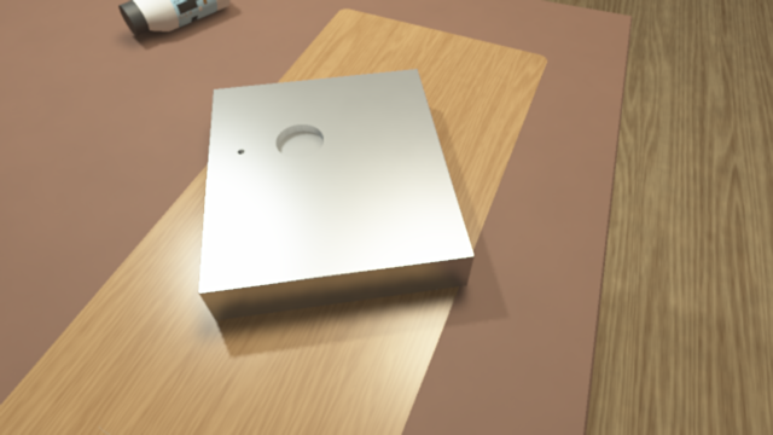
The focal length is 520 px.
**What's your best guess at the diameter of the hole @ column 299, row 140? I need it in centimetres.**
3.5

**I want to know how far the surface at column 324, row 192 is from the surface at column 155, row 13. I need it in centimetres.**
28.9

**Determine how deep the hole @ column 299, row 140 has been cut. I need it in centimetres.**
0.7

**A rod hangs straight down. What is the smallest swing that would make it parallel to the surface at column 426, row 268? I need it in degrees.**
1

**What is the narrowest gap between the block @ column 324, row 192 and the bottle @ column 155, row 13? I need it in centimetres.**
14.2

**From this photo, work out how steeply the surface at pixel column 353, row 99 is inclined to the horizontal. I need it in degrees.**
0

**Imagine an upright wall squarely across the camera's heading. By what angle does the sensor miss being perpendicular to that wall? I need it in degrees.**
37

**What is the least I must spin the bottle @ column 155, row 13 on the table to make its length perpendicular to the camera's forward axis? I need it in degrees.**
42

